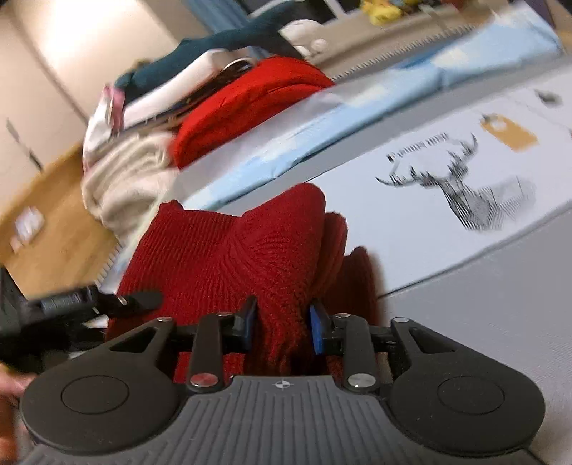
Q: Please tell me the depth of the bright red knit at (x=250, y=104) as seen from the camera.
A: 27.5 in
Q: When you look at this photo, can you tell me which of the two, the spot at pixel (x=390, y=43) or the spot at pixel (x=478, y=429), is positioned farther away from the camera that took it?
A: The spot at pixel (x=390, y=43)
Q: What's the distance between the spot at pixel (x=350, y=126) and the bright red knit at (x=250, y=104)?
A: 12.1 in
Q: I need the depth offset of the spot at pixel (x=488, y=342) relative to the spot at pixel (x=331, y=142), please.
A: -17.1 in
